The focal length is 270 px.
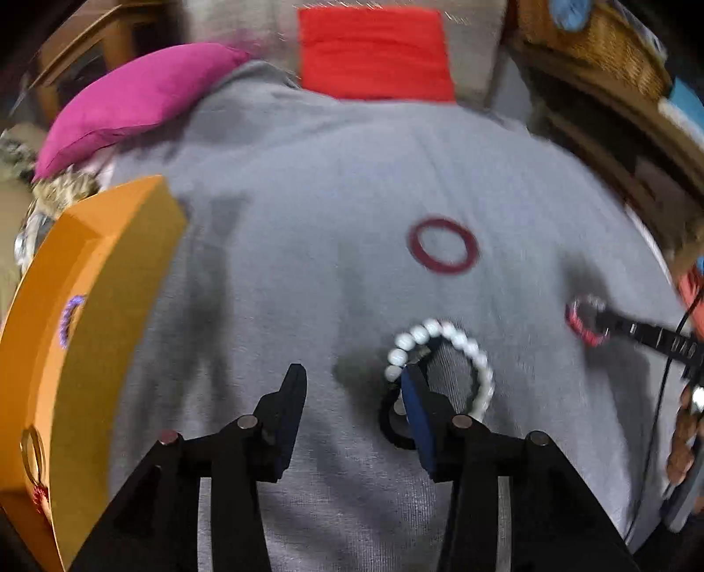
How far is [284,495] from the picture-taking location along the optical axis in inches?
4.38

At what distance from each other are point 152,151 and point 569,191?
0.636 m

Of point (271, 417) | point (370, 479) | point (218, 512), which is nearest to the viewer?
point (218, 512)

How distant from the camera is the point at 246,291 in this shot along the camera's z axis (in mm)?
178

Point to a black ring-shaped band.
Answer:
[388,430]

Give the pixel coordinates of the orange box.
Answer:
(110, 308)

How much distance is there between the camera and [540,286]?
17.4 centimetres

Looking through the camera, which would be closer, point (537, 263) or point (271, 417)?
point (271, 417)

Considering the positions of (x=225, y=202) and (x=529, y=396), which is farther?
(x=225, y=202)

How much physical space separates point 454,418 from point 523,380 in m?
0.095

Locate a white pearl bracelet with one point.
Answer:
(448,352)

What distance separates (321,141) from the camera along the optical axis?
0.977 feet

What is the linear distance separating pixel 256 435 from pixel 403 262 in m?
0.146

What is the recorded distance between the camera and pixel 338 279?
0.179m

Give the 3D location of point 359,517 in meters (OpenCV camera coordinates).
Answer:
(0.004, 0.108, 0.105)

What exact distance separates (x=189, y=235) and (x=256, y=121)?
248 millimetres

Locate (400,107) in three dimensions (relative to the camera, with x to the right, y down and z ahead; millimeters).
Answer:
(89, -359, 396)

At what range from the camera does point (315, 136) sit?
12.07 inches

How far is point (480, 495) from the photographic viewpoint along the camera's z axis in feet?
0.157

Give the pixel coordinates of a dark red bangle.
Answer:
[443, 244]

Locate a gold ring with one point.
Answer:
[32,453]

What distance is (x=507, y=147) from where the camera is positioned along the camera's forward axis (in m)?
0.324
